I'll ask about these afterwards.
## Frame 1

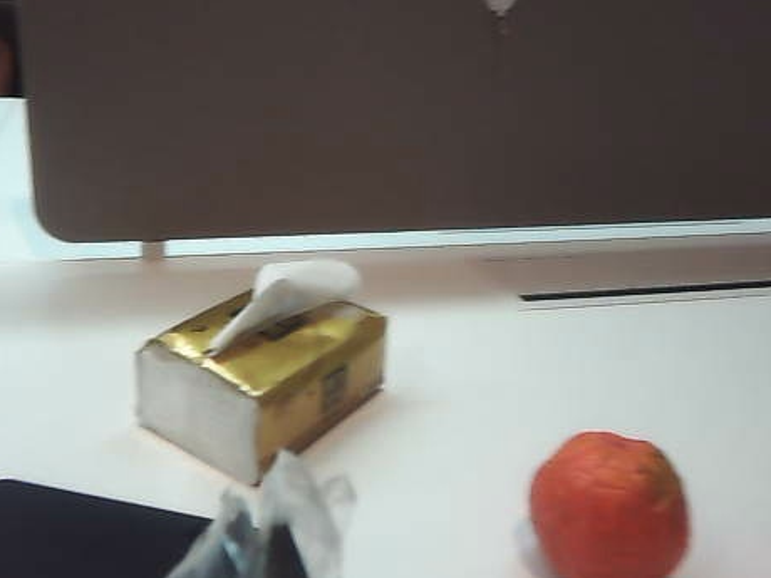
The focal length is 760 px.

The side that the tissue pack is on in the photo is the left.
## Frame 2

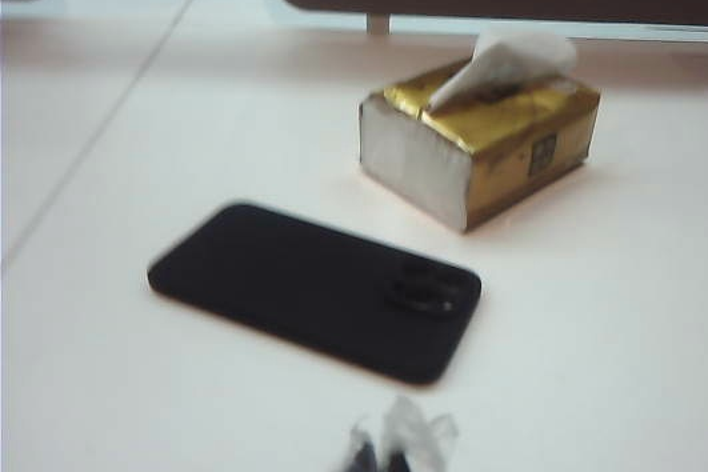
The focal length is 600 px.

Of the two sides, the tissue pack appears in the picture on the right.
